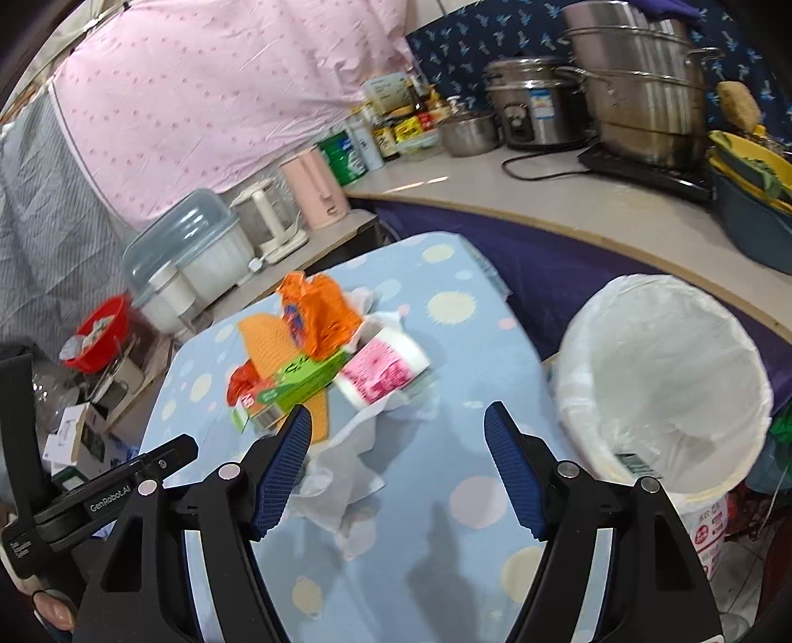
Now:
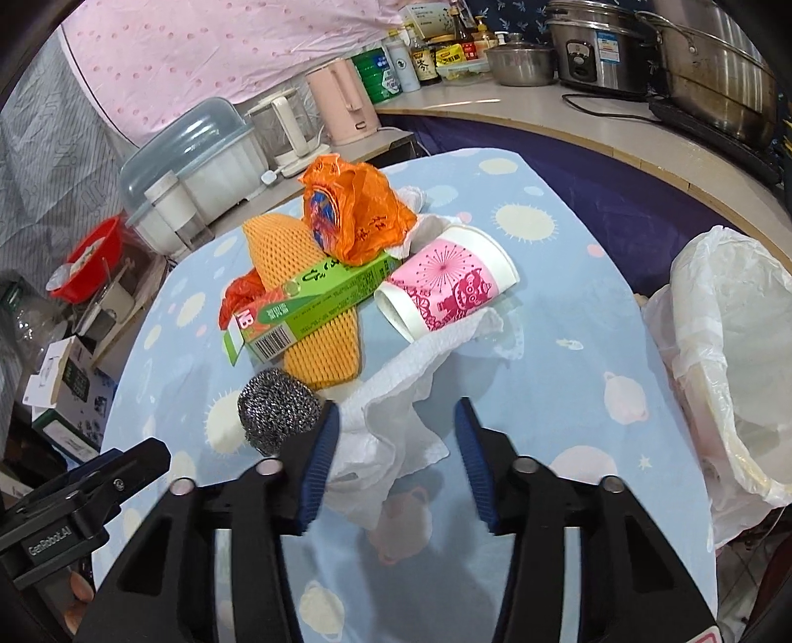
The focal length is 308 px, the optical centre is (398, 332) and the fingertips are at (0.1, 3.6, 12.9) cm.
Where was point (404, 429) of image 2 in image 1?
[352, 469]
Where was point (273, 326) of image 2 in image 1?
[268, 405]
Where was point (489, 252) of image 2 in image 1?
[406, 346]
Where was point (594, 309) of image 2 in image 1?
[497, 374]
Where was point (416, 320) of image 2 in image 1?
[358, 399]
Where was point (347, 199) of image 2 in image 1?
[310, 311]
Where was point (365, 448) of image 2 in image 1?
[325, 479]
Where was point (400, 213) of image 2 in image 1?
[349, 318]
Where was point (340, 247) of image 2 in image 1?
[309, 347]
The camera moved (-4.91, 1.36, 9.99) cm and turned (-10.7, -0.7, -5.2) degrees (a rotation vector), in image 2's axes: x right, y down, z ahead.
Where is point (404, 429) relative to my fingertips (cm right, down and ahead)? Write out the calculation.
In image 1: (352, 469)
Lens distortion: too large to triangulate
Depth by eye ~ 14.6 cm
Right of the camera ~ 0.3 cm
Down from the camera ~ 4.8 cm
Offset = (right, down, depth) - fingertips = (0.3, 4.8, 14.6) - (0.1, 3.6, 12.9) = (0.2, 1.2, 1.7) cm
Would closing now pinch that exact spot? maybe
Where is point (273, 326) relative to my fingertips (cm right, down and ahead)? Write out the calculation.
In image 1: (268, 405)
Lens distortion: small
Without the rotation = (268, 405) rotated by (10.7, 0.7, 5.2) degrees = (272, 335)
Shift in y = 335 - 326 = 9 px, too small to triangulate
Depth by eye ~ 22.0 cm
Right of the camera ~ -9.5 cm
Down from the camera ~ -0.5 cm
Offset = (right, down, depth) - fingertips = (-9.5, -0.5, 22.0) - (0.1, 3.6, 12.9) = (-9.6, -4.1, 9.1) cm
Would closing now pinch that exact spot? no
